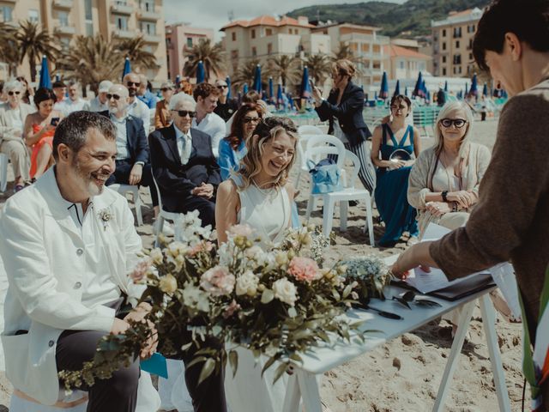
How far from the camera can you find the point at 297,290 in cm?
165

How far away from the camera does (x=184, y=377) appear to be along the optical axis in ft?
8.95

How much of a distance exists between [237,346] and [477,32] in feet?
3.77

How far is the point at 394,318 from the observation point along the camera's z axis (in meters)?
1.87

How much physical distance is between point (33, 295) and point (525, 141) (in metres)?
1.84

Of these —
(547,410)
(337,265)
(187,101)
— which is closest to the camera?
(547,410)

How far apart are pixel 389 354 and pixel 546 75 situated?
8.29 ft

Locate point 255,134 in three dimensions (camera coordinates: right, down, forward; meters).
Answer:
(-0.12, -0.45, 3.41)

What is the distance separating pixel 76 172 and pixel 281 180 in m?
1.39

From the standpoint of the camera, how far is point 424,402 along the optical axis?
10.0 ft

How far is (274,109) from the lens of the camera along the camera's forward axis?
3203 centimetres

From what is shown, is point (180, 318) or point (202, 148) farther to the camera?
point (202, 148)

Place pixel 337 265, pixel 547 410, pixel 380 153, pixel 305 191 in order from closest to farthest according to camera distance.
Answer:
pixel 547 410 → pixel 337 265 → pixel 380 153 → pixel 305 191

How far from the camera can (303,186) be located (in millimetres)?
9906

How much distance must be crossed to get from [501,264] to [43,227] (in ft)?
6.11

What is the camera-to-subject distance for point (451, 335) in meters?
3.91

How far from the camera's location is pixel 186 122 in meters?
5.45

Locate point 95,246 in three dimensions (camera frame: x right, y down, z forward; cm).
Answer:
(-81, 18, 247)

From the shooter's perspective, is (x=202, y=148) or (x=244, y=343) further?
(x=202, y=148)

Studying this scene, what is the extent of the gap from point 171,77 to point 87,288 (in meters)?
78.7

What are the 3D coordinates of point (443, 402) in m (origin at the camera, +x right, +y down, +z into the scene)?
(0.83, 0.97, 2.69)

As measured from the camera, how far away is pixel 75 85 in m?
10.8

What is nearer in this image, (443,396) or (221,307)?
(221,307)
